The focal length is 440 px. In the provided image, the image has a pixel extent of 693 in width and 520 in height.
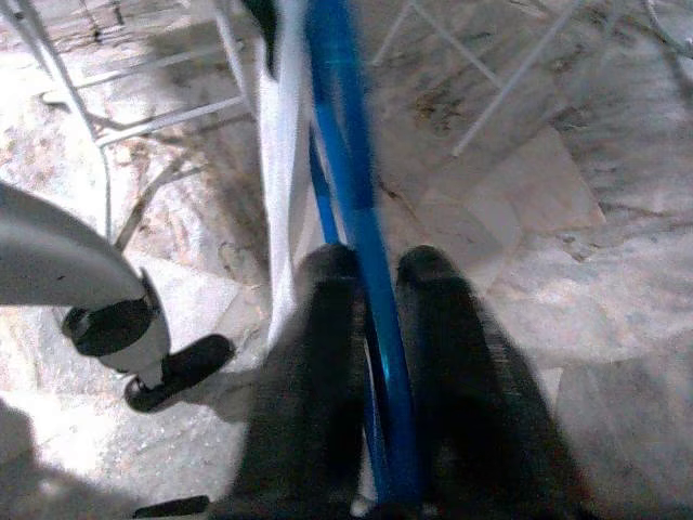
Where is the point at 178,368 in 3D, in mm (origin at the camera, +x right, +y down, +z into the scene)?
(-280, 187, 720)

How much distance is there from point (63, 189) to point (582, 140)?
1.210 meters

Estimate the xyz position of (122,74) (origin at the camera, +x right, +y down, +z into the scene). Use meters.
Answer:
(-0.532, -0.426, 1.028)

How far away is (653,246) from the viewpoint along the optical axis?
2.995 ft

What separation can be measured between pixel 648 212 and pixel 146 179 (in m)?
1.112

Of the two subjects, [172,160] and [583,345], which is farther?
[172,160]

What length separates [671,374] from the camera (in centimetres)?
78.0

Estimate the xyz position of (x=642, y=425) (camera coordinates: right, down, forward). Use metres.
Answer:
(0.494, 0.286, 0.735)

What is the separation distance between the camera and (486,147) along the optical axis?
1045mm

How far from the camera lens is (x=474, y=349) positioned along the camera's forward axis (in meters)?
0.064

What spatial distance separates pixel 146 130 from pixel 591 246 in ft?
3.378

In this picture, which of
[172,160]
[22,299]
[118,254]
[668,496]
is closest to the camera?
[22,299]

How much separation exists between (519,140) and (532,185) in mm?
142

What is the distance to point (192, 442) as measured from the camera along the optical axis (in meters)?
0.697

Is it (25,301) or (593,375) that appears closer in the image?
(25,301)

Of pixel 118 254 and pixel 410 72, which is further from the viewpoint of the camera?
pixel 410 72

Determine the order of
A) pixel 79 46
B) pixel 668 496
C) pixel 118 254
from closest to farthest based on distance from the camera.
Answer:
pixel 118 254, pixel 668 496, pixel 79 46

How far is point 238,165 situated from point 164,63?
288 millimetres

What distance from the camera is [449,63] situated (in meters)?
1.211

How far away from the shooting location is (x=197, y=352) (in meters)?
0.747

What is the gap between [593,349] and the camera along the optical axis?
80.1cm

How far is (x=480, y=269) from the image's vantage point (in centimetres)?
88.0

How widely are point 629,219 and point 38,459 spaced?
1.192m
